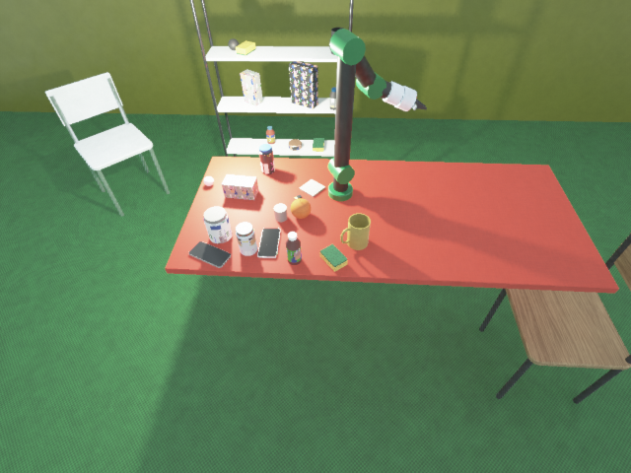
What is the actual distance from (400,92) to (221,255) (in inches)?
35.35

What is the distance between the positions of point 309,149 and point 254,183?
36.82 inches

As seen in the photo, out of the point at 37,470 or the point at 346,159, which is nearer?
the point at 346,159

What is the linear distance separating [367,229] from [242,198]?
57.7 centimetres

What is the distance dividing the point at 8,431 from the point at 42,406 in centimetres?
16.3

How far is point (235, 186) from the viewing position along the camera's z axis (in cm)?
156.9

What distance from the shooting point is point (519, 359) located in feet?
6.832

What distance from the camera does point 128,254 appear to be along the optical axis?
264.6cm

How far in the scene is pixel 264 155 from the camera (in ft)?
5.387

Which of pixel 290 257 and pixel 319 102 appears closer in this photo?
pixel 290 257

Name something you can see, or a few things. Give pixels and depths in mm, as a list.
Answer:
- mug (355, 235): 1354 mm
- box (240, 187): 1568 mm
- tile (312, 188): 1641 mm
- jar (266, 159): 1657 mm

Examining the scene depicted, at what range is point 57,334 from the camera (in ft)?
7.335

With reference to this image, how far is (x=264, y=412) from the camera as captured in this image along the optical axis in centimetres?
191.8

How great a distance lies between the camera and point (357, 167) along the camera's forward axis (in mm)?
1753

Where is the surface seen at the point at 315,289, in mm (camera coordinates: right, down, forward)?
(-3, 334, 2421)

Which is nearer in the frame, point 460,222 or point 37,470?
point 460,222

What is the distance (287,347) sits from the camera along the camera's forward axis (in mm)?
2155

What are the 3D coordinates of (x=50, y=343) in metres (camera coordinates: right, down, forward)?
(-1.523, 0.615, 2.198)
